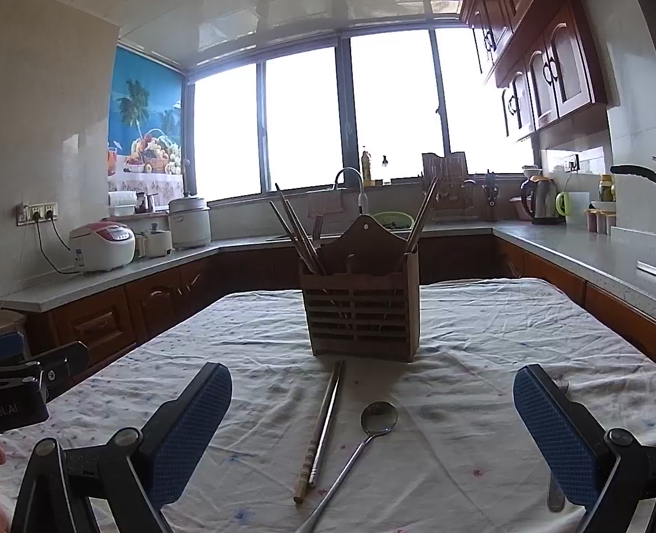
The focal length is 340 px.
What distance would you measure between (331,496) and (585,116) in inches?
55.95

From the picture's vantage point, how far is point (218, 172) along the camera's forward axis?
2.582 m

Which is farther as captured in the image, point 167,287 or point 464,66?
point 464,66

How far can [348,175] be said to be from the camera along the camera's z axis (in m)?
2.155

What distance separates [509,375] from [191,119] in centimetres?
291.8

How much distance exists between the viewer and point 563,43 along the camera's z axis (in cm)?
84.1

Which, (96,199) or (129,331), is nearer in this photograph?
(129,331)

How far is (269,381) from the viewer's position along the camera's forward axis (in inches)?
15.79

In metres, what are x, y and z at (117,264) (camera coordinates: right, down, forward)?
(-0.951, -0.007, 1.312)

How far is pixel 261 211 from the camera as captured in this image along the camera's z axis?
2365 millimetres

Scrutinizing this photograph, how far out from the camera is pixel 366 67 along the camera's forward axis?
7.102 feet

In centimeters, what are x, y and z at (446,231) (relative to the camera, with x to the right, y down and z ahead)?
(54.8, -16.5, 150.4)

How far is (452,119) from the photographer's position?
81.66 inches

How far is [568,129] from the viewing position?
1218mm

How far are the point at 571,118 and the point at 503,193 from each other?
0.798m

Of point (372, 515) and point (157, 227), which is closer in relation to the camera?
point (372, 515)

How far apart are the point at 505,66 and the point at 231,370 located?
1.940m

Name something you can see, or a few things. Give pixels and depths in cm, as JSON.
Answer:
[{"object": "table", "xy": [474, 329], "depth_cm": 47.5}, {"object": "spoon", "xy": [347, 467], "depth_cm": 23.8}]
